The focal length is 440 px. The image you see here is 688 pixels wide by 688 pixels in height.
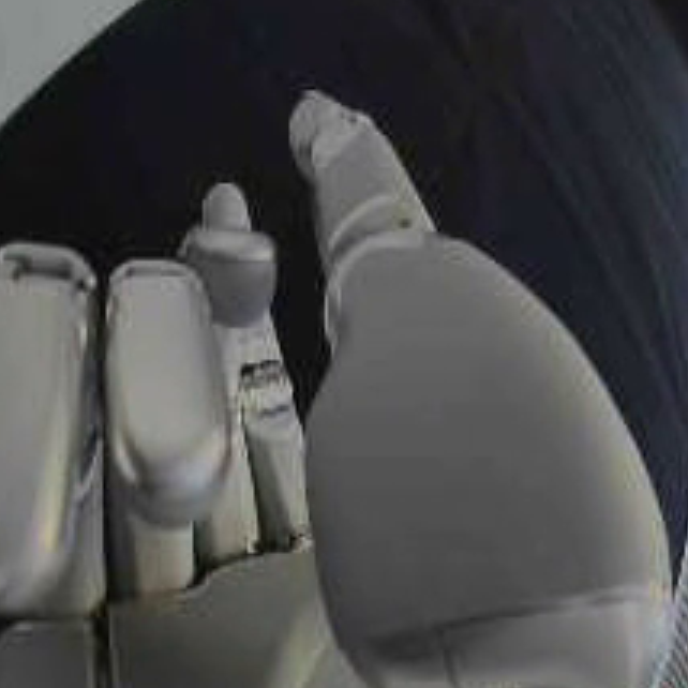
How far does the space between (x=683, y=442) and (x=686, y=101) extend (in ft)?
5.70

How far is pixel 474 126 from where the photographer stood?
0.83m

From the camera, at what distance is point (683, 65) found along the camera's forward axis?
209.0 centimetres

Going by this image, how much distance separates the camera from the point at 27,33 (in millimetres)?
144

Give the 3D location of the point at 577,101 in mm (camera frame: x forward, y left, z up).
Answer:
(1120, -708, 570)

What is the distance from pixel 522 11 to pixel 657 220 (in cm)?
89.8

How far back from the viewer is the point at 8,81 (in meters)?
0.15

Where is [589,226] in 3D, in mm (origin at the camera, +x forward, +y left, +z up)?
(1076, -681, 248)

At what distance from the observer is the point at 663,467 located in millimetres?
1276

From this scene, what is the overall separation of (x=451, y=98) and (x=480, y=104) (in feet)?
0.32

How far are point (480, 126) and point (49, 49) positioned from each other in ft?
2.77

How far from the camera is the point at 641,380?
1.20 meters

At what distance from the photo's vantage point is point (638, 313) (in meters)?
1.21

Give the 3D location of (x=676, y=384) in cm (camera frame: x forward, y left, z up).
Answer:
(138.7, -126.6, -14.8)

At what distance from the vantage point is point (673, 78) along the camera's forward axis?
6.157 ft

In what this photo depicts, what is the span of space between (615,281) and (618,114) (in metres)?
0.57

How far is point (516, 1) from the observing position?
3.267 ft

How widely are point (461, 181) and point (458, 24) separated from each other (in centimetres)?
31.8
